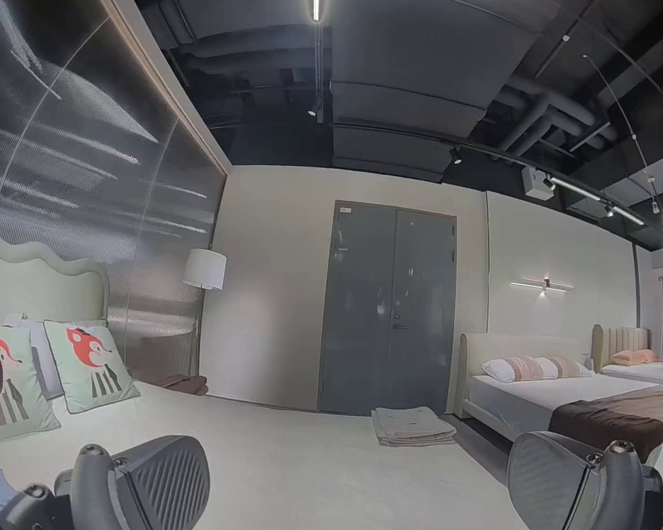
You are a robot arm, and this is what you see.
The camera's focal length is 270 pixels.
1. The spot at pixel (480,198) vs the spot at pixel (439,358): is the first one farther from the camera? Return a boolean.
true
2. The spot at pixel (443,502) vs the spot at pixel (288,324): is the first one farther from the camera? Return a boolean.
false
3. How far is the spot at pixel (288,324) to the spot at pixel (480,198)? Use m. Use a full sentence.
The distance from the spot at pixel (288,324) to the spot at pixel (480,198) is 2.81 meters.
